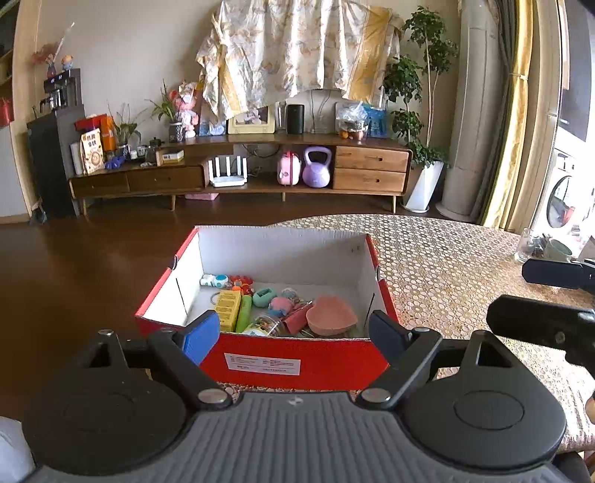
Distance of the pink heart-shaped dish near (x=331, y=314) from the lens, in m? about 0.37 metres
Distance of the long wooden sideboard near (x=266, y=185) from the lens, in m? about 1.84 metres
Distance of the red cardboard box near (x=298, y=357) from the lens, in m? about 0.27 metres
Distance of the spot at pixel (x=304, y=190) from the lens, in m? about 1.79 metres
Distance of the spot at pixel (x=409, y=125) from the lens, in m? about 1.68 metres
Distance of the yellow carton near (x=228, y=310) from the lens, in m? about 0.38 metres
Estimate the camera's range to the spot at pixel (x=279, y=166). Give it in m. about 1.73 metres
